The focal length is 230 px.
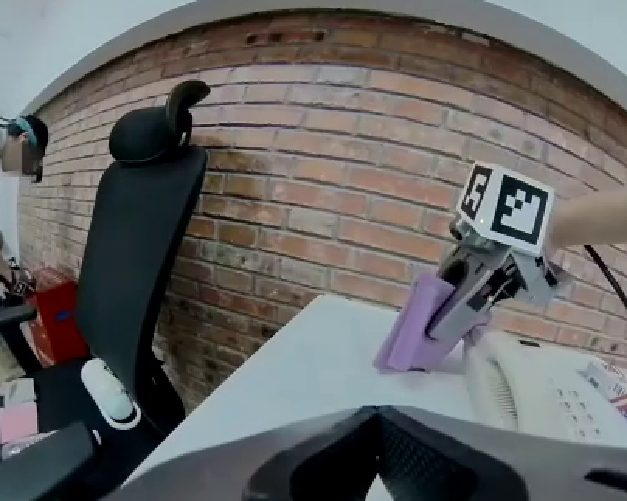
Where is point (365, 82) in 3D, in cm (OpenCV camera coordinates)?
(9.9, -38.9, 48.8)

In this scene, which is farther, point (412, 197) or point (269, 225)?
point (269, 225)

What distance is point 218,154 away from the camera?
0.61 meters

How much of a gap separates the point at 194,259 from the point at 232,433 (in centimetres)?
58.2

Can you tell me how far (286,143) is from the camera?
55.4 centimetres

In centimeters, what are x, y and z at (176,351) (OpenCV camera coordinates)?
(-48.5, 32.1, 73.6)

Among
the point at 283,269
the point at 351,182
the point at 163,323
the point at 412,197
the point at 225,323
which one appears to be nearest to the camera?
the point at 412,197

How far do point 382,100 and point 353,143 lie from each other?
12.1cm

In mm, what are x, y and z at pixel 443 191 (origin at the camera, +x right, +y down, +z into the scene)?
(269, -136, 452)

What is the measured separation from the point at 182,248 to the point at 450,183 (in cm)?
71.6

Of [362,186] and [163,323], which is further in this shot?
[163,323]

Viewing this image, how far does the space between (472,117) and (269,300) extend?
0.65 meters

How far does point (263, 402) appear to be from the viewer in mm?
198

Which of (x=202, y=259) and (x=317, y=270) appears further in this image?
(x=202, y=259)

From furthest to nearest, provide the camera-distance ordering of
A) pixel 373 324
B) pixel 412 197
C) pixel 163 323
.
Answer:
pixel 163 323 → pixel 412 197 → pixel 373 324

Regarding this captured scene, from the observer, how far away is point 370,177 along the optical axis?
1.639 ft

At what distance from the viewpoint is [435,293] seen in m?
0.22

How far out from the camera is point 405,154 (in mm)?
473

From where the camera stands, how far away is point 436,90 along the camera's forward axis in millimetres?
440

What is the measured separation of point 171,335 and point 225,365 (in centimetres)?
22.7

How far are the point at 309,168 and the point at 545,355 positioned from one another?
570 millimetres

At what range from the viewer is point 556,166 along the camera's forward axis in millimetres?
360

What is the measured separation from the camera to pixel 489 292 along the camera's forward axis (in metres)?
0.19
